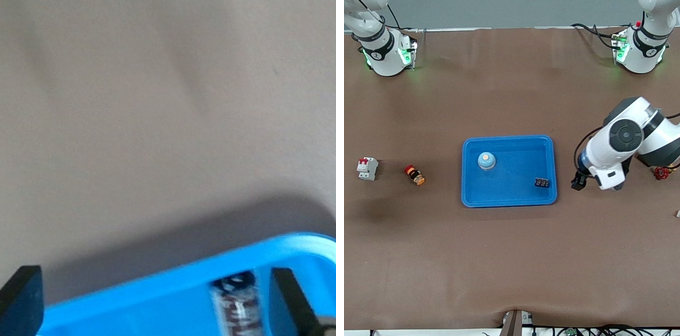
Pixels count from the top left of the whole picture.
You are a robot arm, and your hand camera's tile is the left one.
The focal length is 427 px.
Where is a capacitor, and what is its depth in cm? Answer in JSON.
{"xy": [237, 312], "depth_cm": 26.3}
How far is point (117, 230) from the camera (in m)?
0.293
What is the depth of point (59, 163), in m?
0.285
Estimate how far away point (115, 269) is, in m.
0.302
